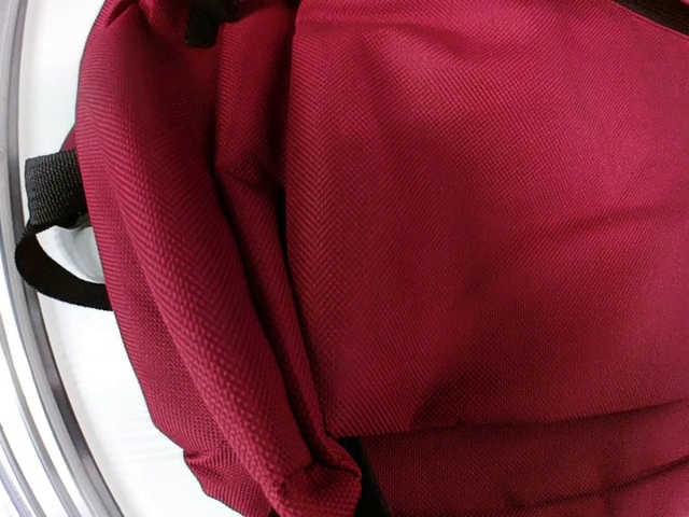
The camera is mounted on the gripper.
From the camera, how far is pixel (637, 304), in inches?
3.7 inches
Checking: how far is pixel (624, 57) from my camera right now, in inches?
3.6 inches
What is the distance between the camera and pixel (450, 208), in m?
0.100 meters
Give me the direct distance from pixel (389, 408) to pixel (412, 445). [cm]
1.8 centimeters
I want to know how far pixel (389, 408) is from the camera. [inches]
3.5 inches
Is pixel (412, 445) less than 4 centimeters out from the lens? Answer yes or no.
no
